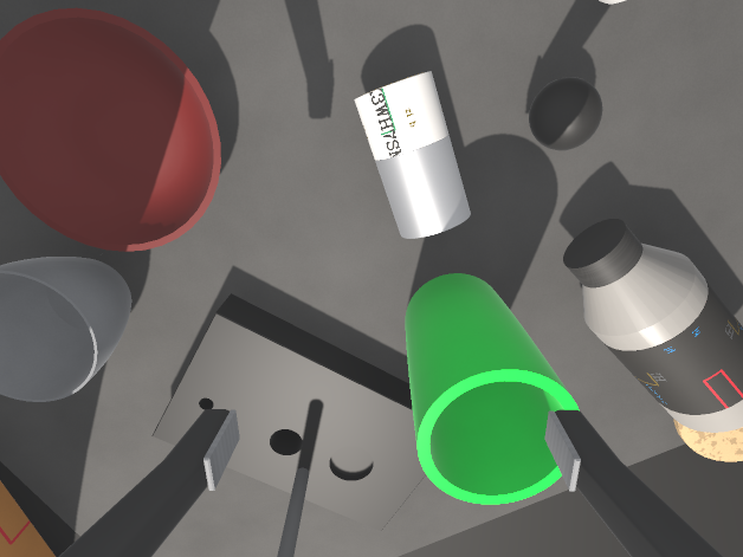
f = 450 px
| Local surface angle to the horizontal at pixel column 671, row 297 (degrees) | 34 |
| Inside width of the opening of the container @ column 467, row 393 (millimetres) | 47 |
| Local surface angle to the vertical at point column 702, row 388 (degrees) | 70 |
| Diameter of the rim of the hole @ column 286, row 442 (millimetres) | 17 |
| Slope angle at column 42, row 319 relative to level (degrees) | 71 |
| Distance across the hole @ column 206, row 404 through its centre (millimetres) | 7 |
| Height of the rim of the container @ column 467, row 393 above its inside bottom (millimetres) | 87 |
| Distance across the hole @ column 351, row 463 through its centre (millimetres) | 24 |
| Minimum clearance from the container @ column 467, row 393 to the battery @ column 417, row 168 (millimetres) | 29 |
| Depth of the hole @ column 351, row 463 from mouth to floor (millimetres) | 4 |
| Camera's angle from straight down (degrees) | 20 |
